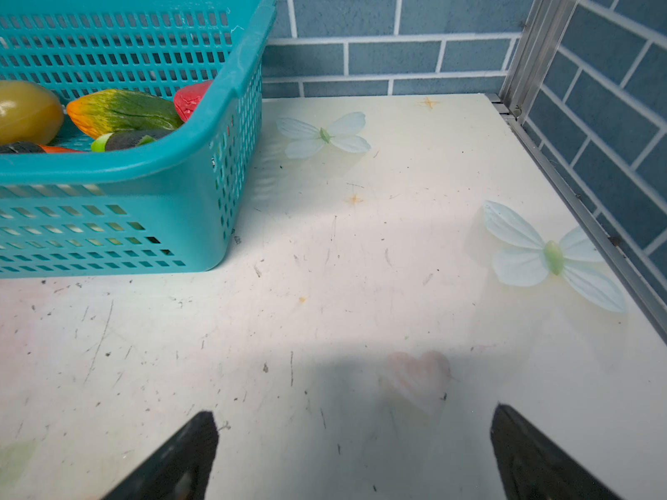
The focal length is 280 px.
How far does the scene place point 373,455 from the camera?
13.5cm

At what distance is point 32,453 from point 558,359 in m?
0.287

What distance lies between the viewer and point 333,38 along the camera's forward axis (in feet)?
1.203

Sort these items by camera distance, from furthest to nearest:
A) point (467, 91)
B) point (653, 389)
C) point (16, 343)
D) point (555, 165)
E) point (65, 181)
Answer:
point (467, 91), point (555, 165), point (16, 343), point (653, 389), point (65, 181)

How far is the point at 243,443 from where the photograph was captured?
0.142 metres

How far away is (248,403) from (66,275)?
0.167 m

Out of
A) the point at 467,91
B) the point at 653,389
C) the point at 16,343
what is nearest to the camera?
the point at 653,389

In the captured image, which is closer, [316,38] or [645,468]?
[645,468]

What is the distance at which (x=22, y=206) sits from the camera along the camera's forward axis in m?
0.151

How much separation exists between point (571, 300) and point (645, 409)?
0.216ft

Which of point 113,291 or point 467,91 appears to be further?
point 467,91

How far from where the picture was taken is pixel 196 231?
176 millimetres

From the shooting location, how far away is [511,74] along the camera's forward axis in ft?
1.274

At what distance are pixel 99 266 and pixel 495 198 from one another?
1.038 feet

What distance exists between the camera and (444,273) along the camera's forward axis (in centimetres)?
20.0

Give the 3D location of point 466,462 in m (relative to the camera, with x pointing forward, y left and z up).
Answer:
(0.130, -0.065, -0.097)

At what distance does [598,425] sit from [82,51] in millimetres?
500

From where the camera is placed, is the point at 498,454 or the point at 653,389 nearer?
the point at 498,454

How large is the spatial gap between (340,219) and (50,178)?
16.8 cm

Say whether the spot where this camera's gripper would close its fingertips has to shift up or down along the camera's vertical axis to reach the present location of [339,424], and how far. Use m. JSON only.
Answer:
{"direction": "down", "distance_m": 0.031}

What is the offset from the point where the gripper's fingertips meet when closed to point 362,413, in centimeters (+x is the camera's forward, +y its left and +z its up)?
(5.5, -1.1, -2.8)

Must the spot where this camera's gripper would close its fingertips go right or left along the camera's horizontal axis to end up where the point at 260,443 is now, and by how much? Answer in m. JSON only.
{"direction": "left", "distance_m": 0.041}

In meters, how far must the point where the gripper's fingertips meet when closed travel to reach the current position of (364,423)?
0.061

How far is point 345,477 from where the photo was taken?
13.0cm

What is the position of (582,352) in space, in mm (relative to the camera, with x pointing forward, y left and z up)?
(160, -152, -58)

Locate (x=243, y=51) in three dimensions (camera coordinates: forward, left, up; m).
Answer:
(0.187, 0.056, 0.117)

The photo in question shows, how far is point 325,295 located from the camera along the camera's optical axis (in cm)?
19.3
